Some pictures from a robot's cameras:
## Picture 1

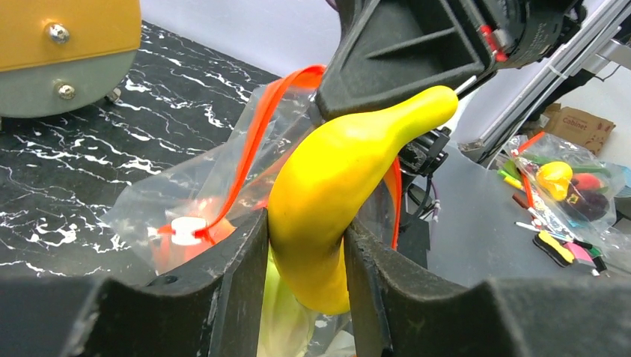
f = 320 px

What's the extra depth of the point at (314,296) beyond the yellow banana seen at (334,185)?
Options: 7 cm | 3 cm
3 cm

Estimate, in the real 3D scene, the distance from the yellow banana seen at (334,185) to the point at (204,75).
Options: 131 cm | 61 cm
61 cm

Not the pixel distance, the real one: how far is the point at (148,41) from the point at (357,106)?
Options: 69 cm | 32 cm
69 cm

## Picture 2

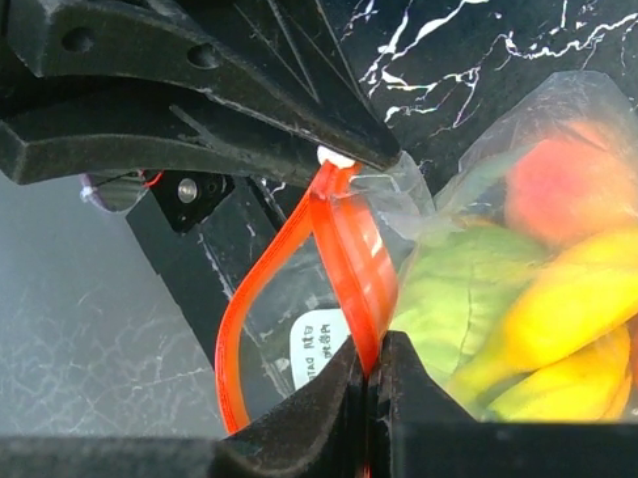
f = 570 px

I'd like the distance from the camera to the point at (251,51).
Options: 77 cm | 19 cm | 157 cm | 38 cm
19 cm

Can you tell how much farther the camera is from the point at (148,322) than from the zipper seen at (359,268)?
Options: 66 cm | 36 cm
36 cm

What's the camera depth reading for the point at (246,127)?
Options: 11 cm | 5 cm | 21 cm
21 cm

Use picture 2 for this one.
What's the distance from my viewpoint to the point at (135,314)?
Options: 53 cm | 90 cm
53 cm

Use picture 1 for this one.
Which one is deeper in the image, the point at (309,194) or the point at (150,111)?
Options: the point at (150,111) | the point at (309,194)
the point at (150,111)

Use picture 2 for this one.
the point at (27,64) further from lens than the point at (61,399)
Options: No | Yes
No

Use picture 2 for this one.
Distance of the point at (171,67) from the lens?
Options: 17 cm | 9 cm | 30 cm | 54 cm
17 cm

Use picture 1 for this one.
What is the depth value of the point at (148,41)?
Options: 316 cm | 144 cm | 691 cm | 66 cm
66 cm

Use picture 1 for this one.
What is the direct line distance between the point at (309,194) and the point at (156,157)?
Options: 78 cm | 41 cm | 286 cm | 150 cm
41 cm

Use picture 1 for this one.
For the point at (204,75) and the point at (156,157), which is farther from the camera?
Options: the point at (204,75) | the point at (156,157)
the point at (204,75)

